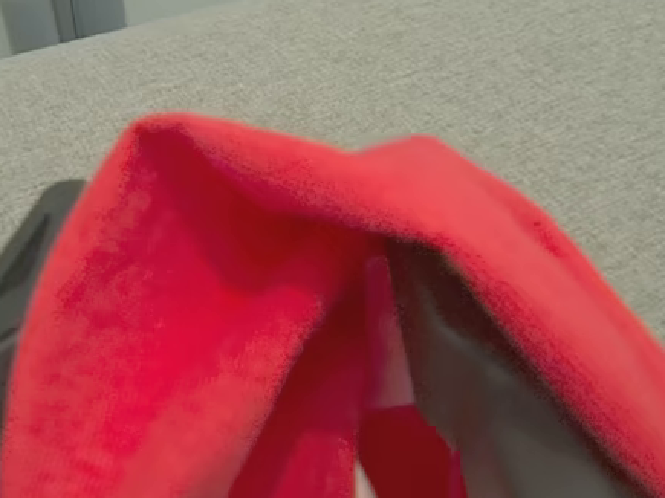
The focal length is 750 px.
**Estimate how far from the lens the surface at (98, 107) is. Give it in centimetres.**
Roughly 21.9 cm from the viewpoint.

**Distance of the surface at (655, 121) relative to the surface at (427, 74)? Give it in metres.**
They're about 0.073 m apart.

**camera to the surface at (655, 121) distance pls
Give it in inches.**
About 10.0 in from the camera.

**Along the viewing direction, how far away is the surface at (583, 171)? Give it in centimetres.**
About 23.2 cm from the camera.

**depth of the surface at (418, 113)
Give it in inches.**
Around 9.3 in.

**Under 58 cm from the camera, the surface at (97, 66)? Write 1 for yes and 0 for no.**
1

